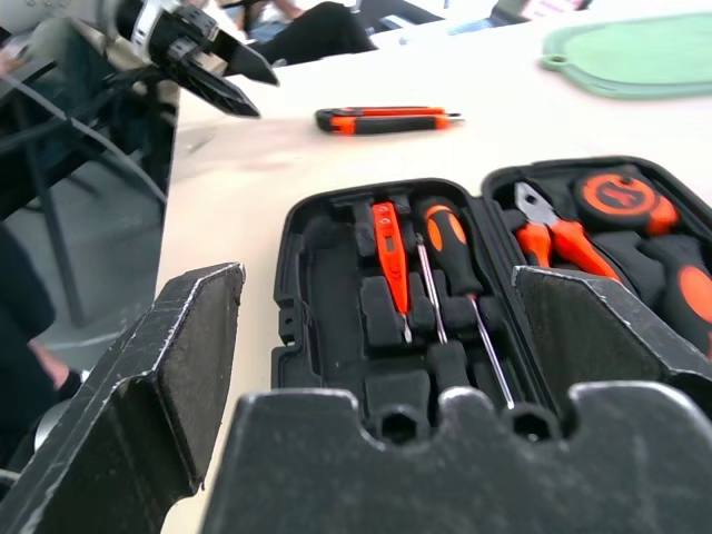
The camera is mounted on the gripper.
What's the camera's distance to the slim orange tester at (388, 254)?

It's roughly 29.8 cm from the lens.

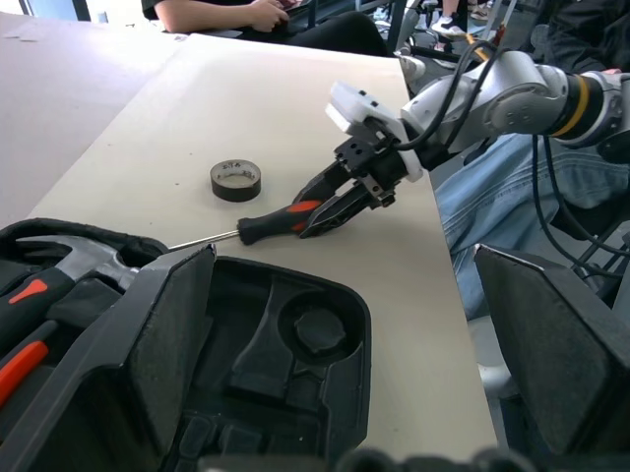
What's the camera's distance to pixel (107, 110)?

It's roughly 49.1 cm from the lens.

